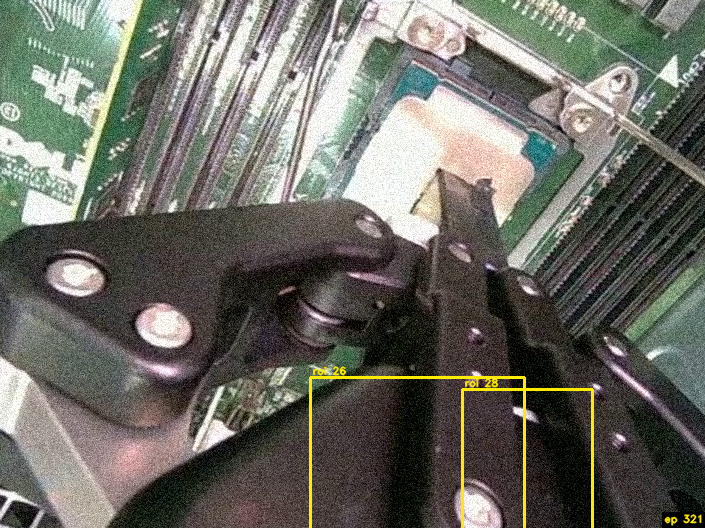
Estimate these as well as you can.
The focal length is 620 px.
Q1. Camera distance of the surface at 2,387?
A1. 0.073 meters

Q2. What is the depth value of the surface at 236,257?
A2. 0.089 meters

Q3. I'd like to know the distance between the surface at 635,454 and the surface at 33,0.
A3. 0.166 meters

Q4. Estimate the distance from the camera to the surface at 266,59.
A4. 0.157 meters

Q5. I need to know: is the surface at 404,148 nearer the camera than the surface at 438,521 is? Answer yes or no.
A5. no

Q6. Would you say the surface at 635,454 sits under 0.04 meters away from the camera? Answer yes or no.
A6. no

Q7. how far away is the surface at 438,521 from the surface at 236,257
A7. 0.047 meters

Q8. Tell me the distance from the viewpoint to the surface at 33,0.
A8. 0.156 meters

